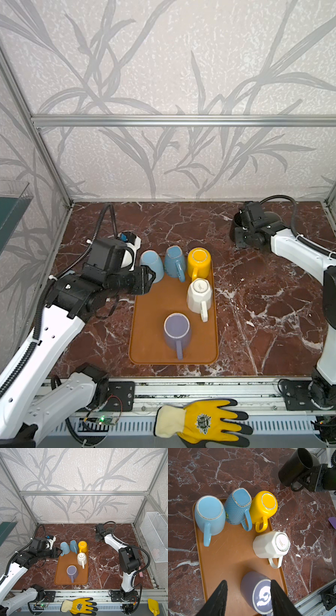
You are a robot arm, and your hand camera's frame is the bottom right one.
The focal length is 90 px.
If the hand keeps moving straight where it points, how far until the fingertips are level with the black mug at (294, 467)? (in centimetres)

approx. 32.9 centimetres

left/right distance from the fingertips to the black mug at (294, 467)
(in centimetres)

right 16.4 centimetres

